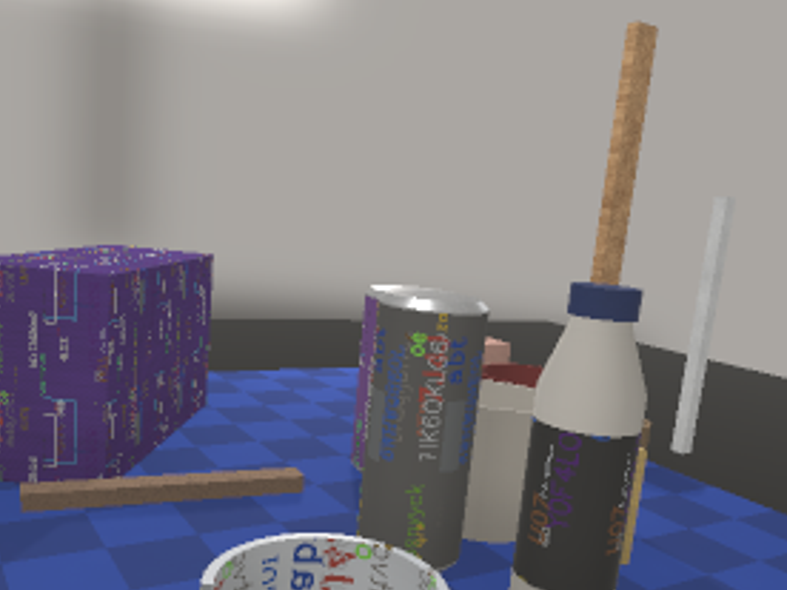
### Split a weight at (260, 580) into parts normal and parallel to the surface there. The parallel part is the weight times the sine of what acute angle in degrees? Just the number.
83

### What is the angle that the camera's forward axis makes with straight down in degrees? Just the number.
84

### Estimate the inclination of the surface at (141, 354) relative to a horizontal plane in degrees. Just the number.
90

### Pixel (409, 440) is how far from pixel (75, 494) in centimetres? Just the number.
18.9

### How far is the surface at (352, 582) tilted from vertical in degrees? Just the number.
9

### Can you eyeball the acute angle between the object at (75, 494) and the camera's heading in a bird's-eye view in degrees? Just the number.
64

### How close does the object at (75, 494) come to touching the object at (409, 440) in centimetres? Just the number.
7.1

